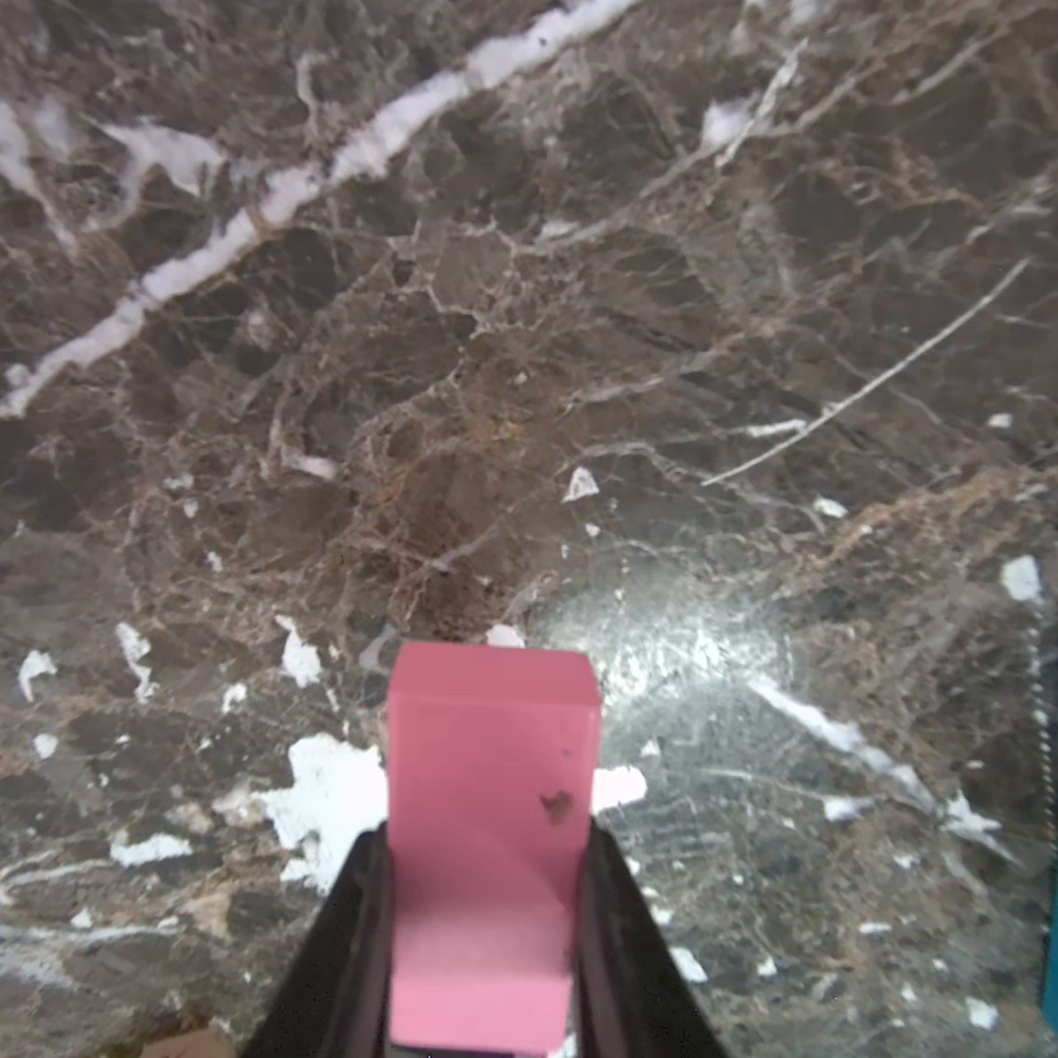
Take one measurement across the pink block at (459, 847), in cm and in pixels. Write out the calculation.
Real span: about 2.7 cm
Edge pixels: (389, 843), (582, 855)
Span in the image = sqrt((582 - 389)^2 + (855 - 843)^2) = 193 px
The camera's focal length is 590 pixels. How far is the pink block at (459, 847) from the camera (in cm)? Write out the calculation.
Depth = focal length * real span / span in the image = 590 * 2.7 / 193 = 8.3 cm
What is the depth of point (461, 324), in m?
0.11
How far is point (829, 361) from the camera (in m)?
0.11
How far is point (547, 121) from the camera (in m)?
0.10
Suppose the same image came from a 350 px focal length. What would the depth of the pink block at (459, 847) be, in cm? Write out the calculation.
Depth = focal length * real span / span in the image = 350 * 2.7 / 193 = 4.9 cm
